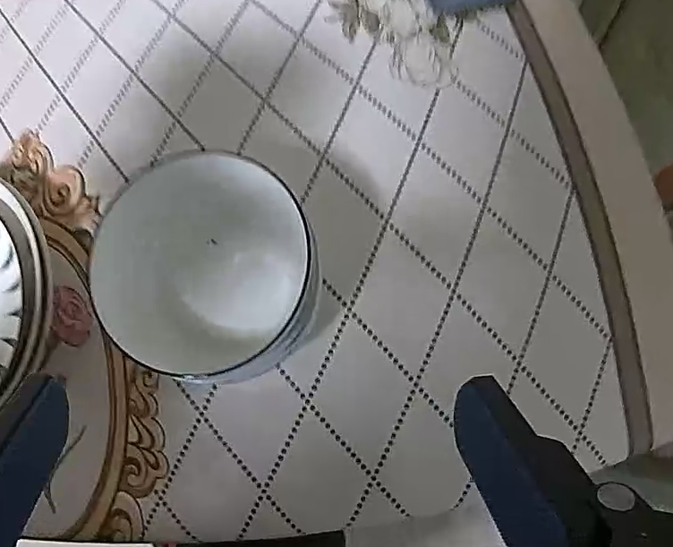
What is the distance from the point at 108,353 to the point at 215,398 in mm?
82

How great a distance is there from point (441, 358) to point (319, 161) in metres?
0.156

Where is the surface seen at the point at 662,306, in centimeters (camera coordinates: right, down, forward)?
(23.3, 2.8, 34.3)

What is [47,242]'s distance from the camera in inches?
14.65

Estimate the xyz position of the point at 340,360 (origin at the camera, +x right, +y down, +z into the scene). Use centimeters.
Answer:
(0.3, 5.5, 34.7)

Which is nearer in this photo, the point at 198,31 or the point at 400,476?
the point at 400,476

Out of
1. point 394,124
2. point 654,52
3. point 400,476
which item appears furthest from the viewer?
point 654,52

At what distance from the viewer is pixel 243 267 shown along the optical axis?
1.182 feet

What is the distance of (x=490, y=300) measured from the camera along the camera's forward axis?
13.83 inches

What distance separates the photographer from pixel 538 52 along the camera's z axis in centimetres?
38.9

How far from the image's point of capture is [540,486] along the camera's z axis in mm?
79

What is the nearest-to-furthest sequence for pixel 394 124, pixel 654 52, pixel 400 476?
1. pixel 400 476
2. pixel 394 124
3. pixel 654 52

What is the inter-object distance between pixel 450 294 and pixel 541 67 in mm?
193

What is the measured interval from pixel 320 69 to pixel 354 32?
1.70 inches

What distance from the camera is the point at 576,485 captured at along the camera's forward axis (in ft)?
0.258

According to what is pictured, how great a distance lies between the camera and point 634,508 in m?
0.073

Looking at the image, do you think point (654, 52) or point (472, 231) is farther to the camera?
point (654, 52)

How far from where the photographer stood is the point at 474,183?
1.209ft

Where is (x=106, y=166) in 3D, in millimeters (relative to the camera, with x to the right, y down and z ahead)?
(-173, -80, 385)

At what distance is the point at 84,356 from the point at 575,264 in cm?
34.4

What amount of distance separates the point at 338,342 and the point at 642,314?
21.3 cm

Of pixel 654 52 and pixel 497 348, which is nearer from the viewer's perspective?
pixel 497 348

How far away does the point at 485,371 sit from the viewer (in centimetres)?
34.2
